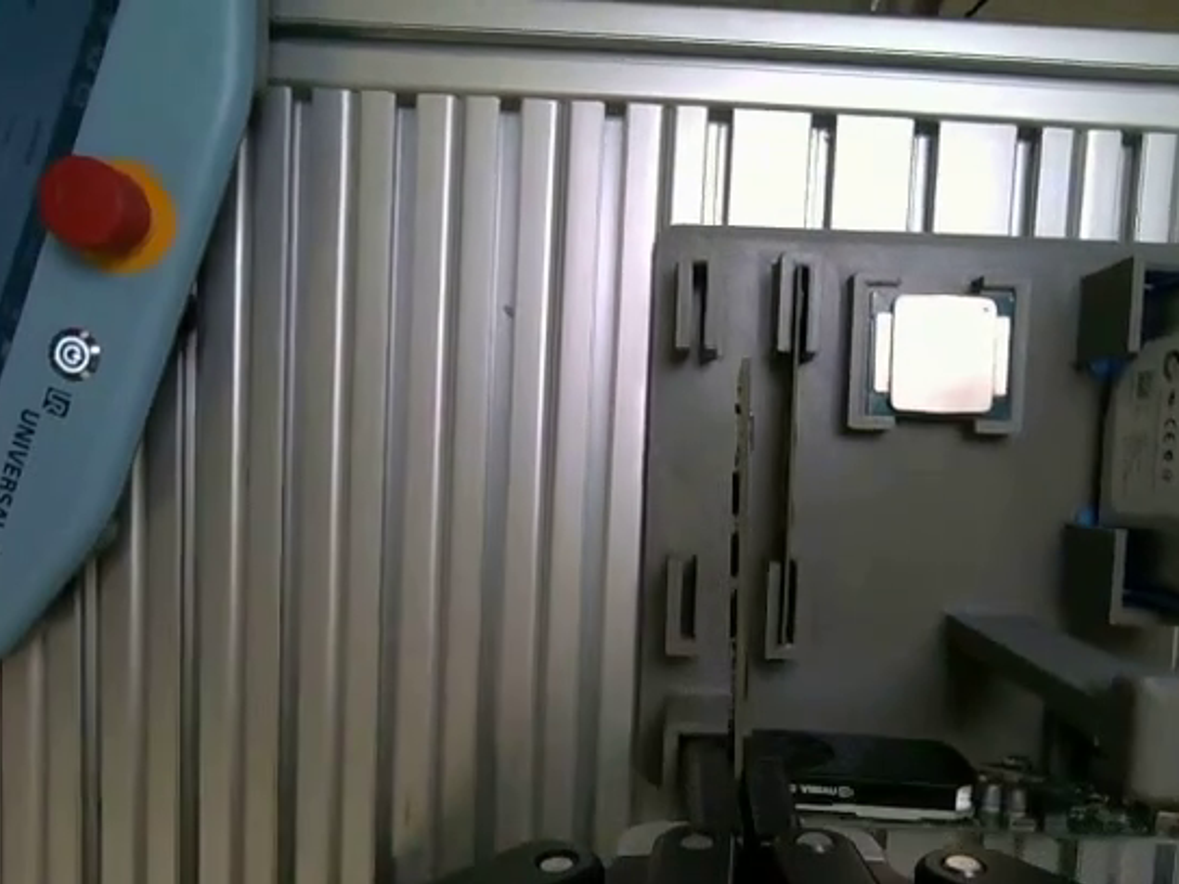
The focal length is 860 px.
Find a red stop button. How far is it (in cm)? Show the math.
Pixel: (94, 206)
Edge pixels: (95, 159), (95, 252)
Apparent size = 252 - 159 = 93 px
Actual size: about 2.9 cm
Distance = focal length * actual size / apparent size = 860 * 2.9 / 93 = 26.8 cm
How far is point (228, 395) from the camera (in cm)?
33.1
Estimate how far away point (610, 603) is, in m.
0.337
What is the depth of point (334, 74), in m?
0.322
